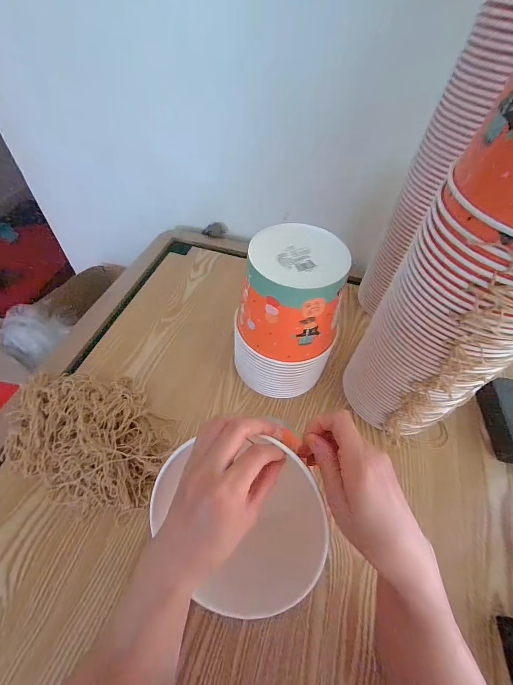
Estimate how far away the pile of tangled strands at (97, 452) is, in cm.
44.9
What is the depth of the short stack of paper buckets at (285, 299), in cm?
46.9
